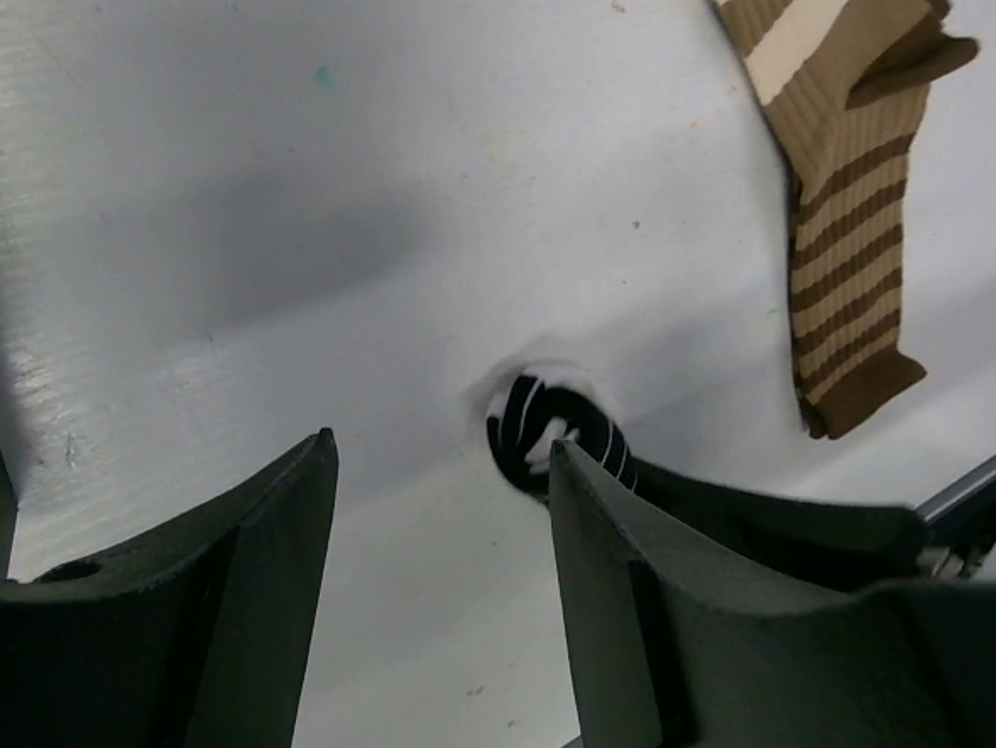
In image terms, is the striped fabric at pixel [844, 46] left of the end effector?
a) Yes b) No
b
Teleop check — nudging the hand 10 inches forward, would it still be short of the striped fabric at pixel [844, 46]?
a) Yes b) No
b
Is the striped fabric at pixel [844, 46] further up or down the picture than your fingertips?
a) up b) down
a
